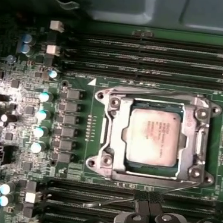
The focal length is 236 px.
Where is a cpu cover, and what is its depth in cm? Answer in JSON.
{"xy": [201, 134], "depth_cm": 18.4}
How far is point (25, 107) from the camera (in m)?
0.198
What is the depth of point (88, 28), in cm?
20.1
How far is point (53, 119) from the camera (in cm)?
19.6
